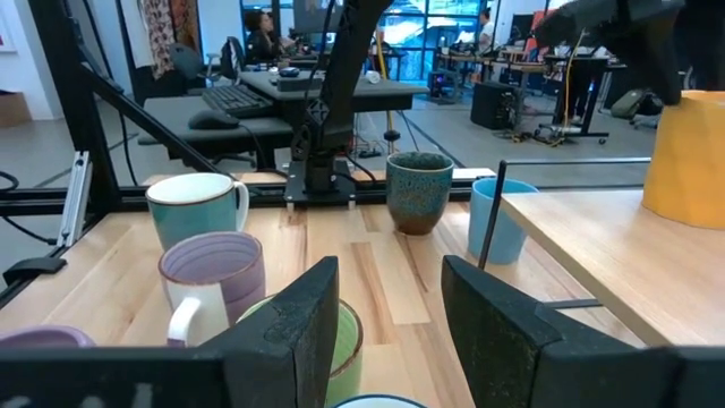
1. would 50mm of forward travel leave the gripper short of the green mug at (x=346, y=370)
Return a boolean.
True
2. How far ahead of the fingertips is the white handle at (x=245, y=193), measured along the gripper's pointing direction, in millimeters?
377mm.
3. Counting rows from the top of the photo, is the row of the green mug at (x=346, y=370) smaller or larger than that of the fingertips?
The row number is larger for the green mug at (x=346, y=370).
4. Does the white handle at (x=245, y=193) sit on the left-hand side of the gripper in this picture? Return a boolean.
True
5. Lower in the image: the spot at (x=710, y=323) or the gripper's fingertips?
In the image, the spot at (x=710, y=323) appears lower than the gripper's fingertips.
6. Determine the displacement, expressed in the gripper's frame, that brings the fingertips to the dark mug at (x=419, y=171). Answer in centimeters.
Using the gripper's own axes, the move from the fingertips to the dark mug at (x=419, y=171) is 7.1cm right, 7.9cm down and 40.2cm forward.
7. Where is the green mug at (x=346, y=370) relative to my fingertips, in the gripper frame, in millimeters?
The gripper should go 19mm left, 113mm down and 76mm forward.
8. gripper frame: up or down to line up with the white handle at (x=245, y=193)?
You'd move down.
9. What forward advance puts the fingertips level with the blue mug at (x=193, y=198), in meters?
Roughly 0.273m.
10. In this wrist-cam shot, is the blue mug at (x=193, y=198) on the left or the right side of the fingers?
From what I can see, left.
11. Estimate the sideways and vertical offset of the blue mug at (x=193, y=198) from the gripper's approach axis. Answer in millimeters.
To center the blue mug at (x=193, y=198) on the tool axis, the gripper moves 189mm left and 74mm down.
